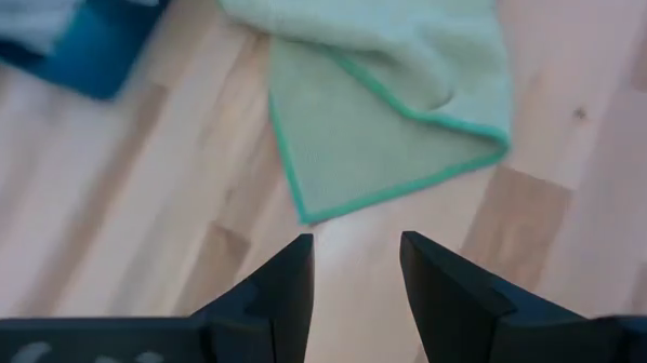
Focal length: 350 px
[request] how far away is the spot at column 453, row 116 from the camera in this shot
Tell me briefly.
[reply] Somewhere near 24.0 centimeters.
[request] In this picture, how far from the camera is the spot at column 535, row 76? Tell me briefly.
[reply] The spot at column 535, row 76 sits about 23.5 centimeters away.
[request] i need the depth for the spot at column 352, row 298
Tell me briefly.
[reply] Somewhere near 23.1 centimeters.
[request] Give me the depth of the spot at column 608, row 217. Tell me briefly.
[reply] Somewhere near 20.5 centimeters.
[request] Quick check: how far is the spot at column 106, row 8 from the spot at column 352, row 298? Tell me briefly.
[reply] About 29.1 centimeters, straight-line.
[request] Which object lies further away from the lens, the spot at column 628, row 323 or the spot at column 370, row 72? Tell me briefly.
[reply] The spot at column 370, row 72 is deeper.
